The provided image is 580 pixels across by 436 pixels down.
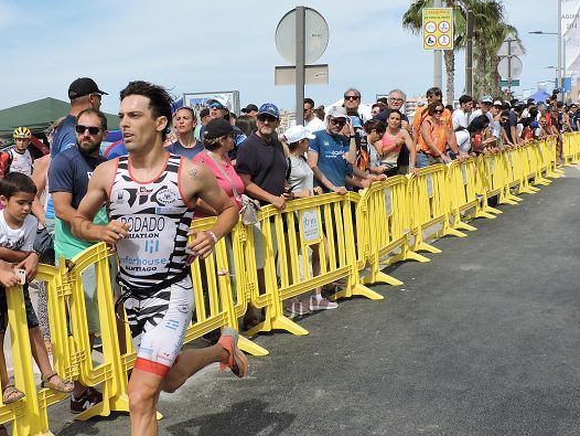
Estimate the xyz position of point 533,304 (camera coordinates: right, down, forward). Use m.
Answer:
(2.35, 0.83, 7.59)

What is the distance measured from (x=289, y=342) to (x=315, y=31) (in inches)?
165

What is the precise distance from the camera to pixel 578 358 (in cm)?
590

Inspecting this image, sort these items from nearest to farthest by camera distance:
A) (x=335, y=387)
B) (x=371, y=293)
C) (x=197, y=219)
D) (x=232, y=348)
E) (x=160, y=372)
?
(x=160, y=372), (x=232, y=348), (x=335, y=387), (x=197, y=219), (x=371, y=293)

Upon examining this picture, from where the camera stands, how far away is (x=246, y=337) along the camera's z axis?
6.75 m

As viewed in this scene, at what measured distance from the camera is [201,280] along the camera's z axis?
20.2ft

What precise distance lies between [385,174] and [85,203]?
7191 mm

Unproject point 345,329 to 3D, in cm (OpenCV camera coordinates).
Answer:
(50, 101, 702)

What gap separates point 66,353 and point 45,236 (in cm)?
104

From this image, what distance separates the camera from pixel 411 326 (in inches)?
275

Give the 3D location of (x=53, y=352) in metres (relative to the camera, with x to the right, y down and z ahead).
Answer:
(-1.41, 0.80, 4.52)

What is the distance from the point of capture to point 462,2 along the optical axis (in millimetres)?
38126

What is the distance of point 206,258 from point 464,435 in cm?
260

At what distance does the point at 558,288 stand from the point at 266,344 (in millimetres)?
3458

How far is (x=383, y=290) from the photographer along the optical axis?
8.51 m

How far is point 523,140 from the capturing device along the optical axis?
63.5ft

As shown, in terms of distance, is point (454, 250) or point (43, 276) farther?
point (454, 250)

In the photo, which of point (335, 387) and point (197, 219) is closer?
point (335, 387)

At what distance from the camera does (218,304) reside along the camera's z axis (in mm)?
6350

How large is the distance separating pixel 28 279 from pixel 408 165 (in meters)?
7.58

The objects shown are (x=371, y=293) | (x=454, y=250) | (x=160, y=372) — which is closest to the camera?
(x=160, y=372)

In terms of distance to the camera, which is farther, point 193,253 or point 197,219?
point 197,219

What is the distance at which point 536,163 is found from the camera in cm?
1988
